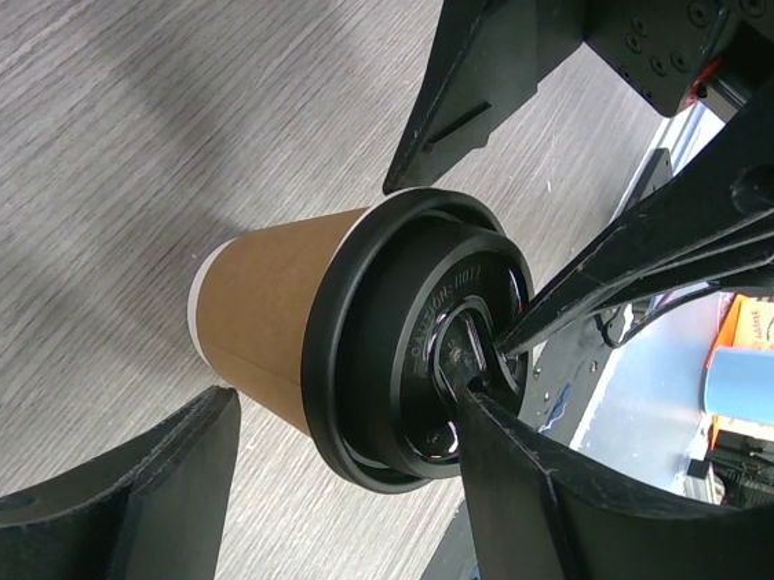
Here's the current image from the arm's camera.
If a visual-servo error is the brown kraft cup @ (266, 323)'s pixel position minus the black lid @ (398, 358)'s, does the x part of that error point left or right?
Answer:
left
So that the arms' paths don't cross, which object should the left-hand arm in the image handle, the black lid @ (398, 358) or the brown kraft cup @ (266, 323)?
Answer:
the brown kraft cup
